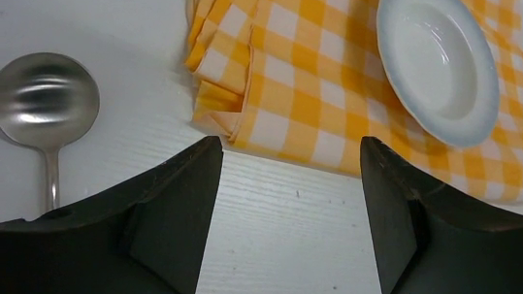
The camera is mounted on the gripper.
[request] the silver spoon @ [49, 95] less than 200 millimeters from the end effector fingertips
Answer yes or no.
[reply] yes
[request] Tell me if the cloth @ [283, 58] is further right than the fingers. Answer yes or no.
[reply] no
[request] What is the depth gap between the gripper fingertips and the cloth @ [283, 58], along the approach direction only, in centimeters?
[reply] 13.5 centimeters
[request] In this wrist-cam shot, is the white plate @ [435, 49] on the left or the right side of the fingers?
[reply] right
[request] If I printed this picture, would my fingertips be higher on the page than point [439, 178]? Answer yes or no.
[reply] yes
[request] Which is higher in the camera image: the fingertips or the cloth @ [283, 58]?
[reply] the cloth @ [283, 58]
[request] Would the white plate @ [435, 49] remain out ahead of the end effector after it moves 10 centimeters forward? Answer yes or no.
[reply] yes
